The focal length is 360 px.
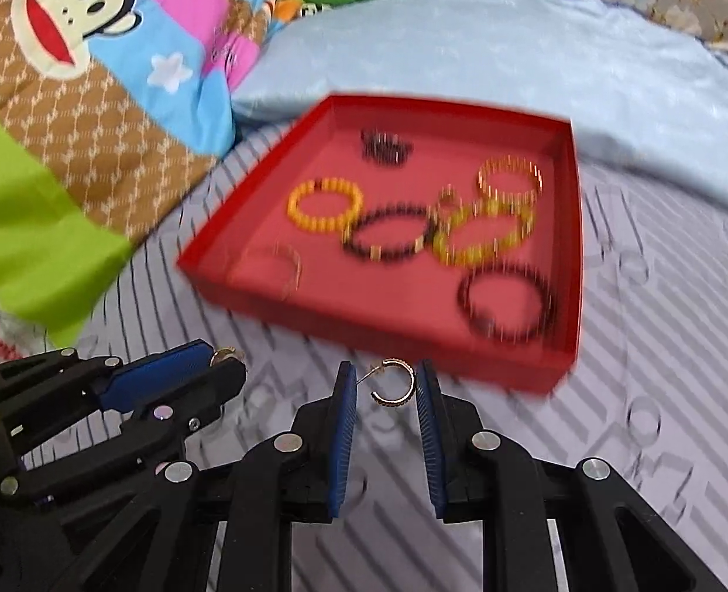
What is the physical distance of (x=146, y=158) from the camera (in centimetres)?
34.5

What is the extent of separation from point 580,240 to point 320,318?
151mm

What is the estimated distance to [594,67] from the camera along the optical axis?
0.356 meters

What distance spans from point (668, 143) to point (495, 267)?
264mm

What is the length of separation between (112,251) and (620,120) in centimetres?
53.0

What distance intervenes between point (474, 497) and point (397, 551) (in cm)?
12.0

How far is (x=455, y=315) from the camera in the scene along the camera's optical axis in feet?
0.721

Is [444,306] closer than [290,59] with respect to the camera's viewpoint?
Yes

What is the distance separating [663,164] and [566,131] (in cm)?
11.6

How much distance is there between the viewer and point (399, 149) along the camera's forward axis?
320 millimetres

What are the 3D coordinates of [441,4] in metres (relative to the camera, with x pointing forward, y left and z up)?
(0.602, -0.162, 0.649)

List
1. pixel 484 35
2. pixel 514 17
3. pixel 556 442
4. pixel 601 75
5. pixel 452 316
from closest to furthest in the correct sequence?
1. pixel 556 442
2. pixel 452 316
3. pixel 601 75
4. pixel 484 35
5. pixel 514 17

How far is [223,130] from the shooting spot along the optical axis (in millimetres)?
387

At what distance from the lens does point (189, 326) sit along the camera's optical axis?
24.8 centimetres

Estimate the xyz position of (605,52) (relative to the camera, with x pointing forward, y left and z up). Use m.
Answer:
(0.399, -0.395, 0.405)

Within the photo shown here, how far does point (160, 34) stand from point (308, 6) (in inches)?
19.91

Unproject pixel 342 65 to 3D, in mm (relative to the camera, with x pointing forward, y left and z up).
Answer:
(397, 32, 293)

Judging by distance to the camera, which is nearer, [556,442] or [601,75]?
[556,442]

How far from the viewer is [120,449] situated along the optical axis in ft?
0.250

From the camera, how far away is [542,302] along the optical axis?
0.693 ft

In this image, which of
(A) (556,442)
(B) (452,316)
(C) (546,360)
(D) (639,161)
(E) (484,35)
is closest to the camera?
(C) (546,360)

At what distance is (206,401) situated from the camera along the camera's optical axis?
118 mm

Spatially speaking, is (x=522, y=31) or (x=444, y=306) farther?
(x=522, y=31)
